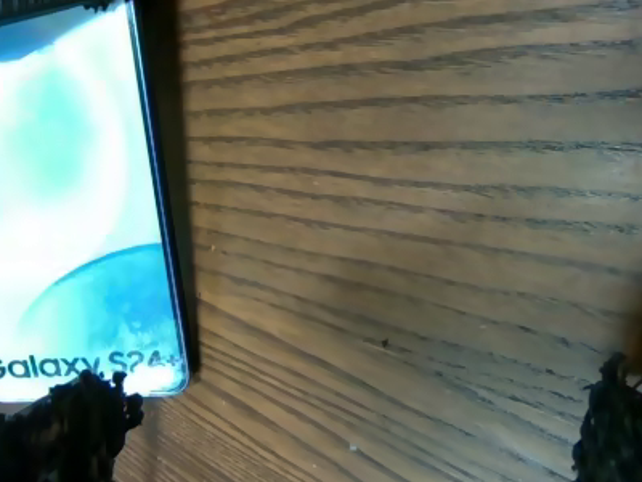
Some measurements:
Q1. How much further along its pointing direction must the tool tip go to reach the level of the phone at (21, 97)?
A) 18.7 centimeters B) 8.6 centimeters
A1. B

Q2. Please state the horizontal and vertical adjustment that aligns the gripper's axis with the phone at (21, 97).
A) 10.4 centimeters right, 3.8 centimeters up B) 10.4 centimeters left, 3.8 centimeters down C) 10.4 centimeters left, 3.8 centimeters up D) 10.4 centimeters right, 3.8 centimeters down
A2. C

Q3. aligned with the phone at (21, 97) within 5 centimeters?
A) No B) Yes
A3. A

